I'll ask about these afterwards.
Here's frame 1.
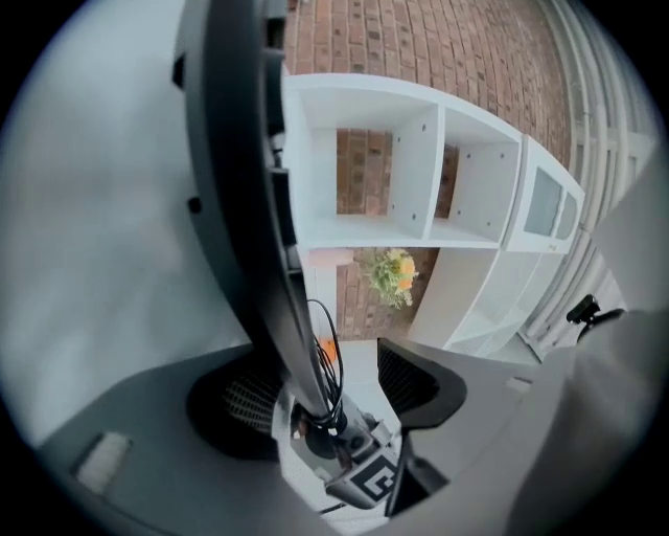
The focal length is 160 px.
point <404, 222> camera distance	35.5 cm
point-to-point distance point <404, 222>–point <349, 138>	34.8 cm
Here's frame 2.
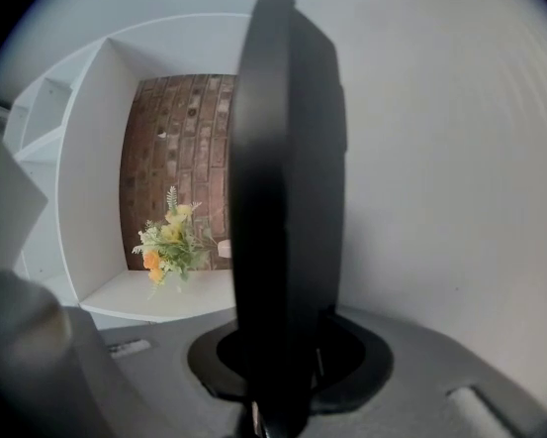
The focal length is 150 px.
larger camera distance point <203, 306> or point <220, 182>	Point <220, 182>
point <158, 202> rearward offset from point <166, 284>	14.6 cm
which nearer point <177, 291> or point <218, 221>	Point <177, 291>
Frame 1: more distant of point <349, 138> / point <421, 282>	Point <421, 282>
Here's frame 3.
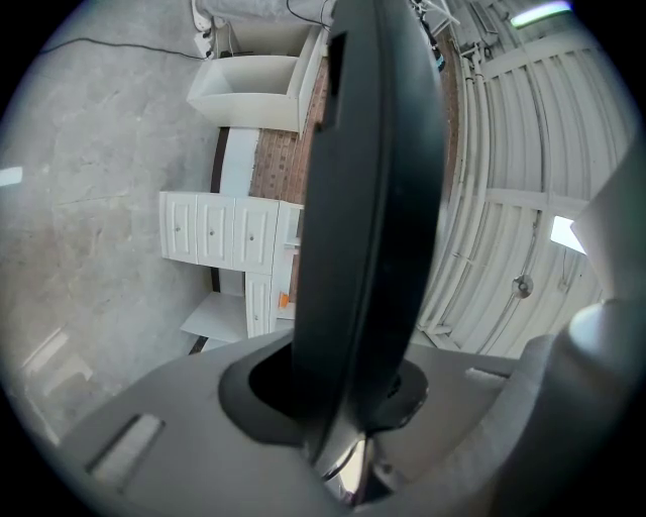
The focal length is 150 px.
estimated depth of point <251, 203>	68.3 cm
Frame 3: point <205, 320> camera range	101.7 cm
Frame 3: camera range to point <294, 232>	131.6 cm
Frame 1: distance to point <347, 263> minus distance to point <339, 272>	-24.7 cm
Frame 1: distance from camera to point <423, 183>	25.9 cm
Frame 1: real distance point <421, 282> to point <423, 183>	63.1 cm
